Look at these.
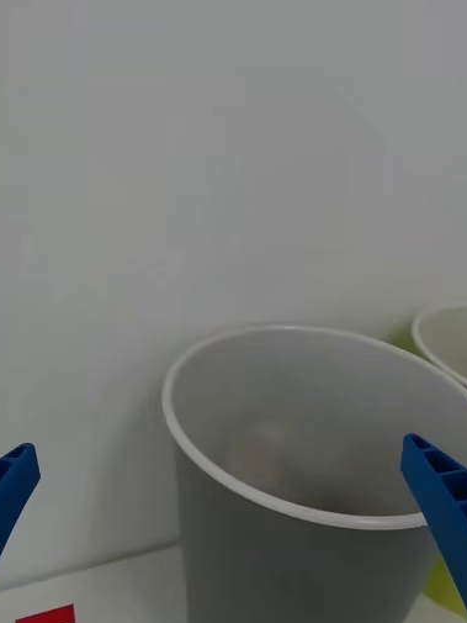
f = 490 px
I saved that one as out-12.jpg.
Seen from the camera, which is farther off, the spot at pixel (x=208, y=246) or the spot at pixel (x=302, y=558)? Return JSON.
{"answer": "spot at pixel (x=208, y=246)"}
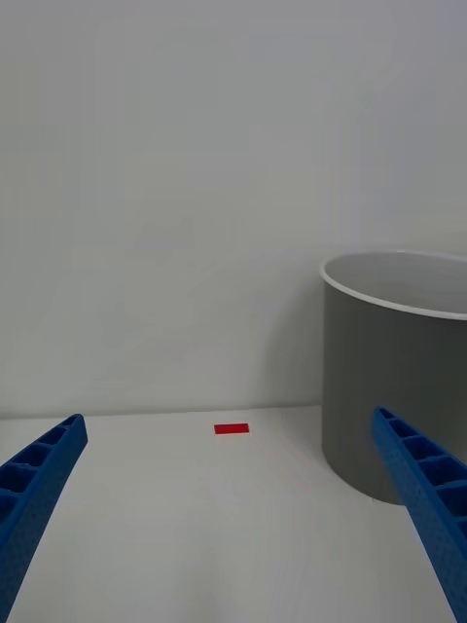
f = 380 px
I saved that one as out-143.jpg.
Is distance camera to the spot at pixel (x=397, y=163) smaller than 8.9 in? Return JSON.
{"answer": false}
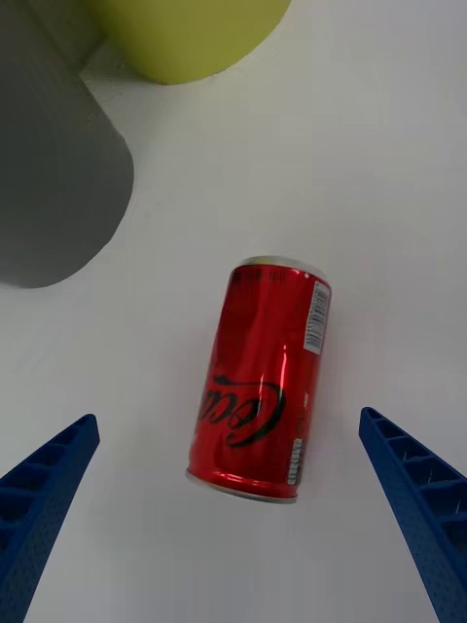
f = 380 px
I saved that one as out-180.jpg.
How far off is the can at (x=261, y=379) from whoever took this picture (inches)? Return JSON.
{"answer_in": 6.3}
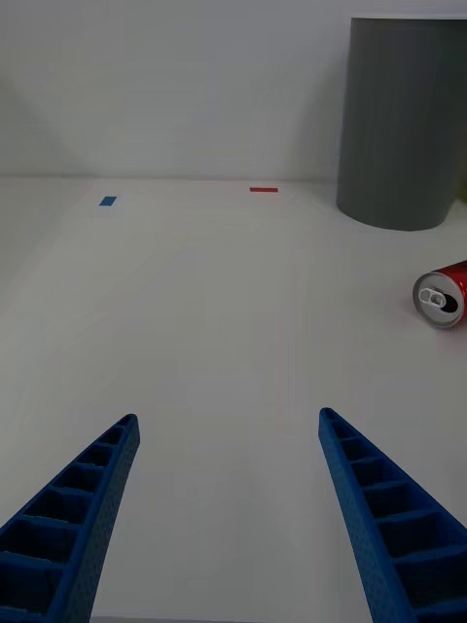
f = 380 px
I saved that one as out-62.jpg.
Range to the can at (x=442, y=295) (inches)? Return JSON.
{"answer_in": 13.4}
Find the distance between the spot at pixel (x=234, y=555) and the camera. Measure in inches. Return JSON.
{"answer_in": 8.0}
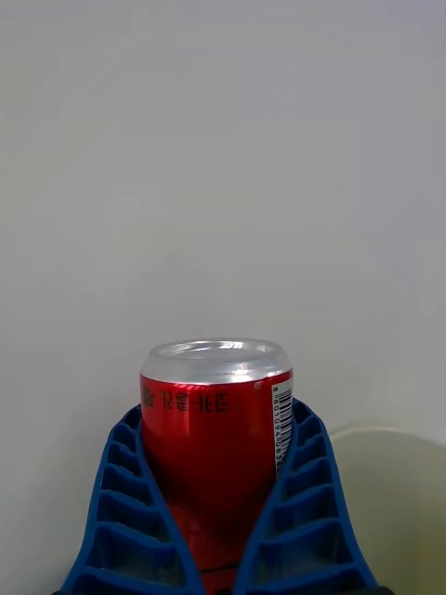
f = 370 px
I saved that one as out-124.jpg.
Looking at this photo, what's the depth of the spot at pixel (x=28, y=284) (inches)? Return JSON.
{"answer_in": 7.4}
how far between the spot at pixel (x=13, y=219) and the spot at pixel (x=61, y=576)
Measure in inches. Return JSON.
{"answer_in": 9.3}
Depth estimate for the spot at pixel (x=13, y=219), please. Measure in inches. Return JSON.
{"answer_in": 7.1}
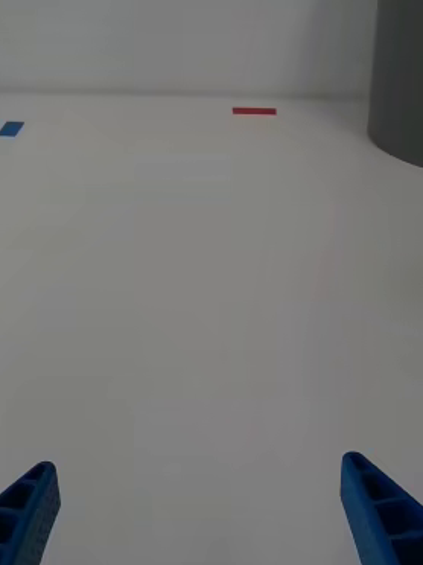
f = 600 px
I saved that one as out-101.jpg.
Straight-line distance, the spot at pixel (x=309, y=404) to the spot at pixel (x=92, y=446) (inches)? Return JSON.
{"answer_in": 4.3}
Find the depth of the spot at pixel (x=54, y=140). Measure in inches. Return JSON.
{"answer_in": 22.0}
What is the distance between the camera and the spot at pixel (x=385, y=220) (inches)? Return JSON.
{"answer_in": 17.9}
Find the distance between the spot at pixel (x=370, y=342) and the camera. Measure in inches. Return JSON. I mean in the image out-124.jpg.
{"answer_in": 14.2}
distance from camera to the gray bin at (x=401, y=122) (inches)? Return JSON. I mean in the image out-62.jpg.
{"answer_in": 17.0}
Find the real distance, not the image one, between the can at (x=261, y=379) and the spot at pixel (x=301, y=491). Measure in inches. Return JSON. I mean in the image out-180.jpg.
{"answer_in": 2.7}
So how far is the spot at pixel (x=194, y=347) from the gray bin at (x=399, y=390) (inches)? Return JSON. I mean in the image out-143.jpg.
{"answer_in": 10.2}
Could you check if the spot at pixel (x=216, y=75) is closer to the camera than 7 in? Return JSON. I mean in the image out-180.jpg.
{"answer": false}
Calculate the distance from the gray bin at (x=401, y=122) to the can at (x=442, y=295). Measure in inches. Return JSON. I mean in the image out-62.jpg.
{"answer_in": 8.7}
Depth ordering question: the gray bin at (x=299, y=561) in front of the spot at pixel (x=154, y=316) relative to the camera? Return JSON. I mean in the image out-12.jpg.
{"answer": true}
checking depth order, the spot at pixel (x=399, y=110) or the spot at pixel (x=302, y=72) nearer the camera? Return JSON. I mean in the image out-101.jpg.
{"answer": "spot at pixel (x=399, y=110)"}
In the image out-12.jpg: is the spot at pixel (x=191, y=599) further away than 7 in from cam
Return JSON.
{"answer": true}
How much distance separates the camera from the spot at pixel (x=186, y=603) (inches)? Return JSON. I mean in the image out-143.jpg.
{"answer_in": 12.2}
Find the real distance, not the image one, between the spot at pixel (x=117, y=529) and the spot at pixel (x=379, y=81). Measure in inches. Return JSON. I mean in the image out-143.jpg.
{"answer_in": 21.2}
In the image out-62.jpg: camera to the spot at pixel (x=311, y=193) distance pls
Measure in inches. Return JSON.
{"answer_in": 24.2}
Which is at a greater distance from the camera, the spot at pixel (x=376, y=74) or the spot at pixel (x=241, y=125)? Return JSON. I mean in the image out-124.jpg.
{"answer": "spot at pixel (x=376, y=74)"}
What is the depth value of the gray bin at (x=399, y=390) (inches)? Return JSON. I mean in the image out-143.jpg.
{"answer_in": 13.4}
